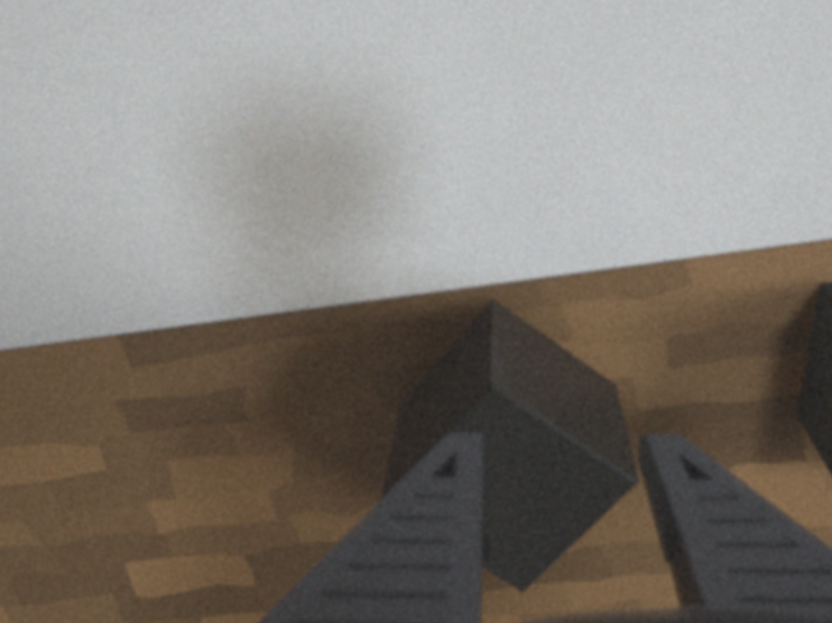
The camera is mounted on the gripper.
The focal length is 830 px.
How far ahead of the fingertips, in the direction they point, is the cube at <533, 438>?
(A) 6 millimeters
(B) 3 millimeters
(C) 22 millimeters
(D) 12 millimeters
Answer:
C
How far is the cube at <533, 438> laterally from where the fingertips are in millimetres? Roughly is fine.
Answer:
Left: 2 millimeters.
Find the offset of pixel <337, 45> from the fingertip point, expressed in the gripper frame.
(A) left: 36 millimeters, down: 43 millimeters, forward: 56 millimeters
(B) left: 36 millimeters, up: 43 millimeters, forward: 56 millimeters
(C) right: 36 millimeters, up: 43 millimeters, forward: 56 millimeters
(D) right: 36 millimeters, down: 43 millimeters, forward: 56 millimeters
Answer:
B
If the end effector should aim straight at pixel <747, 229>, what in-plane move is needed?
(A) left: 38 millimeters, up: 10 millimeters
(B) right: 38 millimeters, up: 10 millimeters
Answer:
B
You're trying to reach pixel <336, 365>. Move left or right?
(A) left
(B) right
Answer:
A
